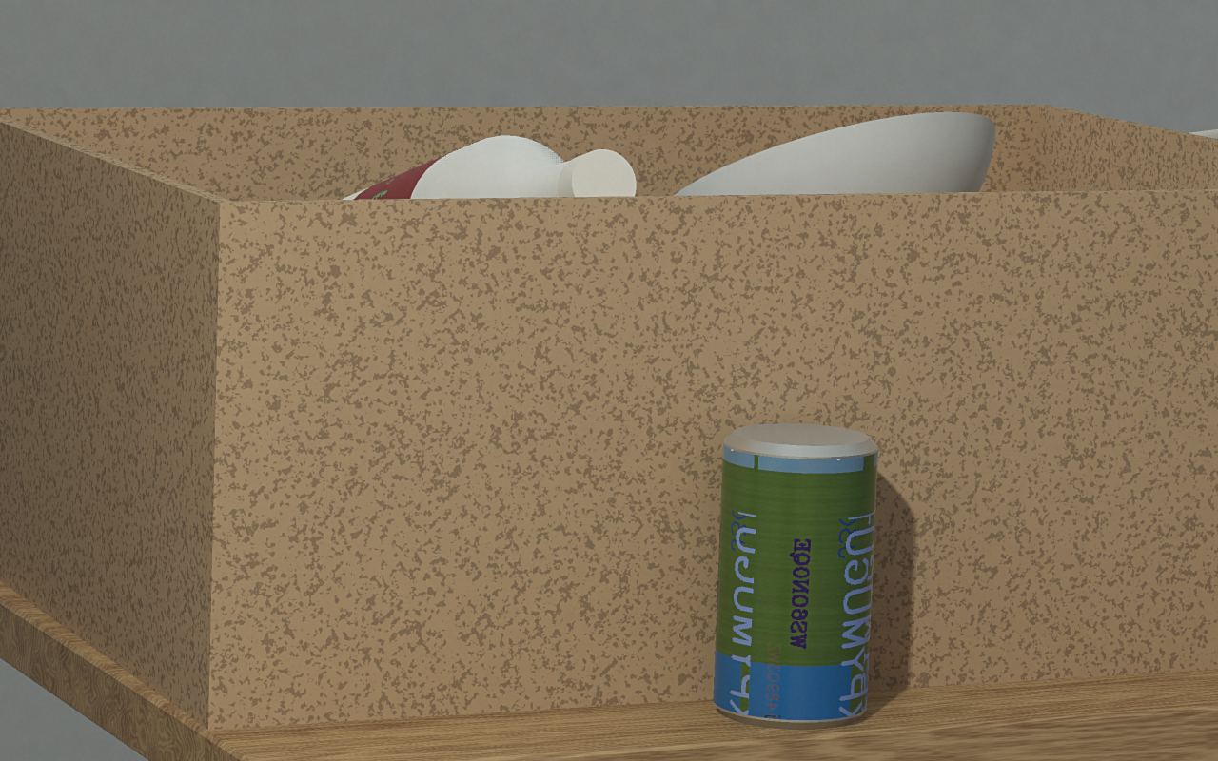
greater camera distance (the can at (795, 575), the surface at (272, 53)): The surface at (272, 53)
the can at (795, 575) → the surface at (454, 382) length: 16 centimetres
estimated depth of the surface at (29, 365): 211 centimetres
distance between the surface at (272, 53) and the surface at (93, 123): 256 centimetres
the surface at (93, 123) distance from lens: 223 centimetres
